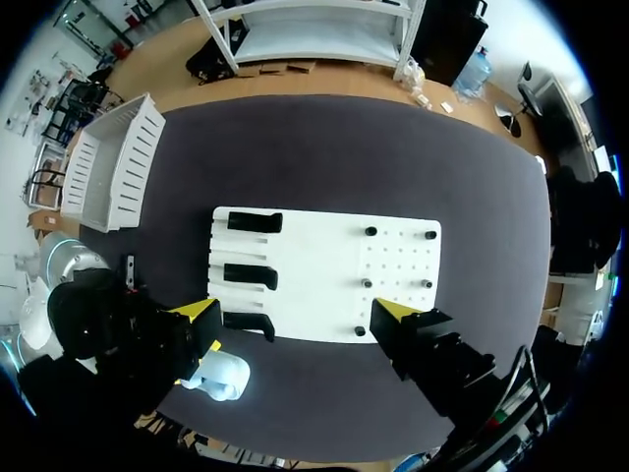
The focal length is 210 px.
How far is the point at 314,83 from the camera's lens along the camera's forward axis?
1083mm

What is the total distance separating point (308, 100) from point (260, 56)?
4.061 ft

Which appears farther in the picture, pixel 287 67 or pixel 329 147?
pixel 287 67

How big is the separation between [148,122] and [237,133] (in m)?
0.18

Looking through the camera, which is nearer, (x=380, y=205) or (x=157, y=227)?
(x=380, y=205)

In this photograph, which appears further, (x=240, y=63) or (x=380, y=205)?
(x=240, y=63)

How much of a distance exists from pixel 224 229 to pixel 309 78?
129.9cm

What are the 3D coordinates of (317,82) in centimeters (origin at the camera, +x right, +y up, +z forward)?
(10.1, 93.7, 108.1)

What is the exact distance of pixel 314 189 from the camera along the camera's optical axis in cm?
25.5

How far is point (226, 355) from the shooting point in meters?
0.10

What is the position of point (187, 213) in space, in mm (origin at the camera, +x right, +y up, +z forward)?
(-169, 23, 272)

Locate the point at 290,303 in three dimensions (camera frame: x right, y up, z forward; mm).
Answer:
(-14, -89, 238)

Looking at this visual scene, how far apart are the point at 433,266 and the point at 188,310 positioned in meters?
0.26

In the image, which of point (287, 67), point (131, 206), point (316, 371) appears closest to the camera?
point (316, 371)

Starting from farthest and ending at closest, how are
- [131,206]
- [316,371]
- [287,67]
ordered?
[287,67] > [131,206] > [316,371]

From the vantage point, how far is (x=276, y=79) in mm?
1119

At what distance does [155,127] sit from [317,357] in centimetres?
46.1

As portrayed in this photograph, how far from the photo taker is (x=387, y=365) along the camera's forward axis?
0.22m

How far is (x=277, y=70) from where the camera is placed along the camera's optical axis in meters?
1.09

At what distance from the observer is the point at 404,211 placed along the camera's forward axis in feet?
0.79

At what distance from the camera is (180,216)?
0.27 metres

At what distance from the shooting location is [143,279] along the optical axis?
0.893ft

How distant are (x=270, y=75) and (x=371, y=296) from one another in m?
1.48
